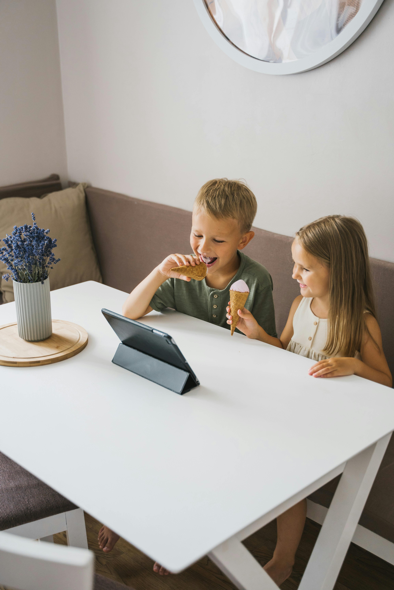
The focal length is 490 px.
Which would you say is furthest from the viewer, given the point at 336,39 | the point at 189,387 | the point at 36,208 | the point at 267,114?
the point at 36,208

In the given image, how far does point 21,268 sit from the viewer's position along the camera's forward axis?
4.05 feet

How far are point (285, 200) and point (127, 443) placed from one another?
140cm

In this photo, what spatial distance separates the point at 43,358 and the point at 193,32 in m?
1.65

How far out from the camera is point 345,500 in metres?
1.04

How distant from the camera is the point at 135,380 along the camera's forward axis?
1.17 metres

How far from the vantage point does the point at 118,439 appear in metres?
0.94

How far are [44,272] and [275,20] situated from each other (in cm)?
133

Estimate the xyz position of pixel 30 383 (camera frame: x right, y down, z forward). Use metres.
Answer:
(-0.39, 0.21, 1.14)

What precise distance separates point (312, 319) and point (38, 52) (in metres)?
2.23

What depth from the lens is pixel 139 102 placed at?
2.48m

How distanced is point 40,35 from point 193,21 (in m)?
1.05

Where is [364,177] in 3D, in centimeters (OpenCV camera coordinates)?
(61, -43, 178)

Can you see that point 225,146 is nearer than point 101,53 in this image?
Yes

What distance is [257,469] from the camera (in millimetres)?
864

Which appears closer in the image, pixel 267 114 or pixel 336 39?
pixel 336 39

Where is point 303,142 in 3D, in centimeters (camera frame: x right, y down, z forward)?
(42, -60, 192)

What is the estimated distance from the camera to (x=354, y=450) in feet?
3.04

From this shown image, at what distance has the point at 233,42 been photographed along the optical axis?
1991 mm

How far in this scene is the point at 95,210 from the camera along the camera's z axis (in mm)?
2729

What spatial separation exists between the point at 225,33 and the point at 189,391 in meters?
1.57

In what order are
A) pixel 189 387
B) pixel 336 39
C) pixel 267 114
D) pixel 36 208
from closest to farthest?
pixel 189 387, pixel 336 39, pixel 267 114, pixel 36 208

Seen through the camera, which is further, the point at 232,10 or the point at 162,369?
the point at 232,10
